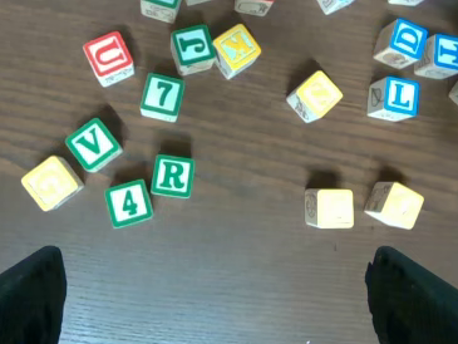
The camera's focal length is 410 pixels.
Using pixel coordinates with the origin at the top-left corner, does the yellow cube at 393,206 have a larger x value than the yellow block at 318,92? -> yes
Which direction, right or left as seen in the image, should the yellow block at 318,92 be nudged to get it closer to the yellow cube at 393,206? -> right
